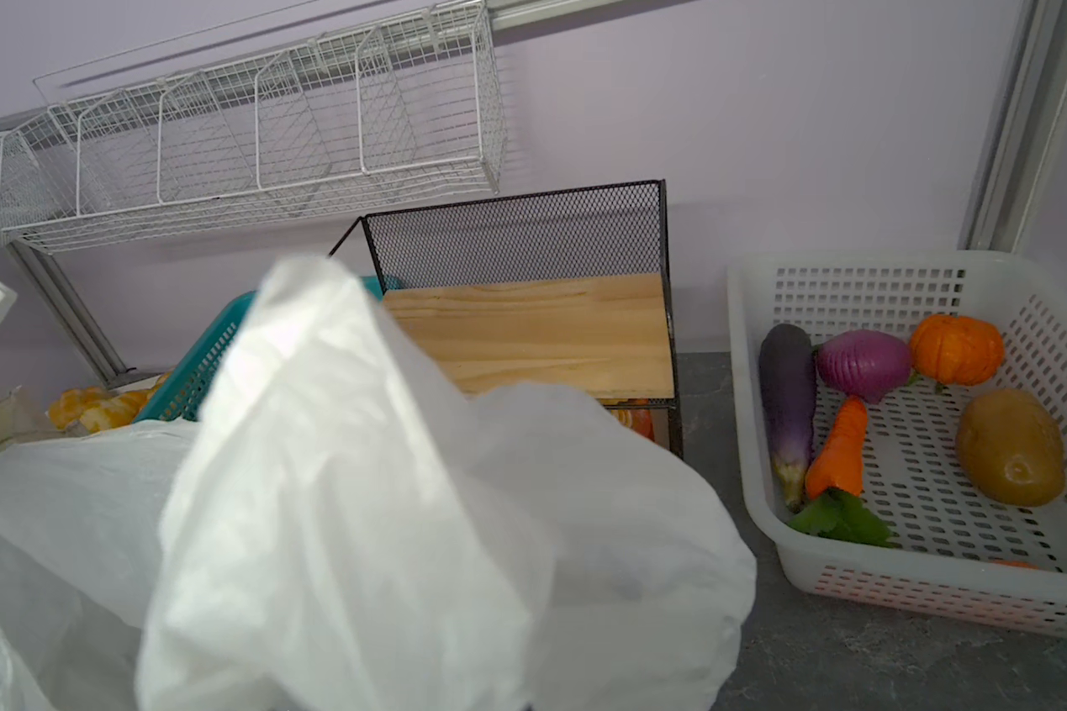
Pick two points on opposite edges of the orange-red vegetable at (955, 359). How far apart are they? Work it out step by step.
True size ≈ 5.8 cm
Edges: (953, 383), (959, 317)
Apparent size = sqrt((959 - 953)^2 + (383 - 317)^2) = 66 px
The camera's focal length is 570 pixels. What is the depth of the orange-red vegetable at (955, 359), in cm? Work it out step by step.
Depth = focal length * true size / apparent size = 570 * 5.8 / 66 = 50.1 cm
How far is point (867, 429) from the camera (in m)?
0.532
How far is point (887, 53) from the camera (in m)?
0.511
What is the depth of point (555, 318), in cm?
50.5
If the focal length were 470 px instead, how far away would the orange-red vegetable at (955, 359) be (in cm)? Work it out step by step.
Depth = focal length * true size / apparent size = 470 * 5.8 / 66 = 41.3 cm
